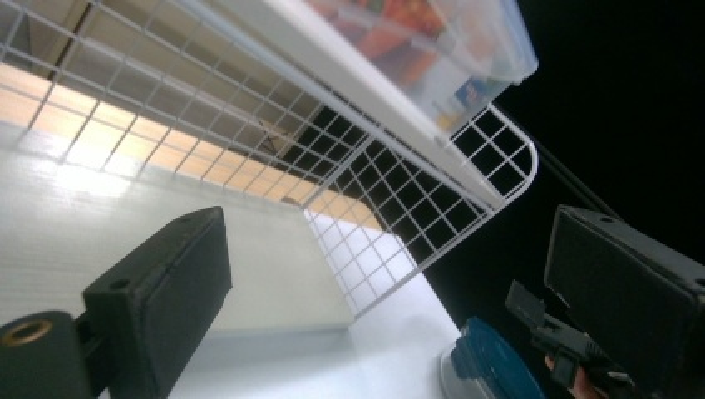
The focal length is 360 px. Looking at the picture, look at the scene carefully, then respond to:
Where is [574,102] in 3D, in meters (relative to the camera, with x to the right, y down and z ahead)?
(0.739, -0.326, 1.195)

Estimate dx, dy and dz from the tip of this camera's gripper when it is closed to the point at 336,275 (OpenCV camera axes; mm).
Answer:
(-27, 75, 284)

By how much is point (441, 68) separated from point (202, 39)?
1.39 metres

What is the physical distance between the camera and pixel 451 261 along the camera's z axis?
1329 millimetres

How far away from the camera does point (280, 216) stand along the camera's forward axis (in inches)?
15.54

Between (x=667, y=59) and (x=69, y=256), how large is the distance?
1.48 meters

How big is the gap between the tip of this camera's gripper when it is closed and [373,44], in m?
0.08

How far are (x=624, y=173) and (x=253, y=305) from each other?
1.23 m

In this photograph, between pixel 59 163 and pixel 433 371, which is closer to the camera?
pixel 59 163

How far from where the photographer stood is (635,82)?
43.66 inches

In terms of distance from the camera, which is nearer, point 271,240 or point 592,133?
point 271,240

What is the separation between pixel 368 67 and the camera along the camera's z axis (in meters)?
0.16

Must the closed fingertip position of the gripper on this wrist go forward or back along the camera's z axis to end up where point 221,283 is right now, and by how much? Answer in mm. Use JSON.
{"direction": "back", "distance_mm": 28}

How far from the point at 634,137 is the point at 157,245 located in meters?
1.38

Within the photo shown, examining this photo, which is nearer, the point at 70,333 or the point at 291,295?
the point at 70,333

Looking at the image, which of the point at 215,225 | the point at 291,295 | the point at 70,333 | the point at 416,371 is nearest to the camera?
the point at 70,333

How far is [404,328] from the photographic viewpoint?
1.532 ft

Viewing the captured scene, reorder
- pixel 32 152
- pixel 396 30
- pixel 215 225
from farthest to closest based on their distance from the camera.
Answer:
1. pixel 32 152
2. pixel 396 30
3. pixel 215 225

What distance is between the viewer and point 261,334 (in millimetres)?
284

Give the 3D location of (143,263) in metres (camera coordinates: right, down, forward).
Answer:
(-0.036, 0.011, 0.061)

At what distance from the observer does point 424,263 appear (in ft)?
1.14

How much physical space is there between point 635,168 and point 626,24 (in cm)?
47.4

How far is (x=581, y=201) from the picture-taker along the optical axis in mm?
1140

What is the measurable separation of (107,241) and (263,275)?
0.12 metres

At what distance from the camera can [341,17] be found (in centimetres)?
13.6

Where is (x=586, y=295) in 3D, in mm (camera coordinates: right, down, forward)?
(54, 22, 84)

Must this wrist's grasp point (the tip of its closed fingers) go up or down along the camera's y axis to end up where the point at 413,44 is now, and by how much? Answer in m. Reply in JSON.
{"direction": "up", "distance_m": 0.075}
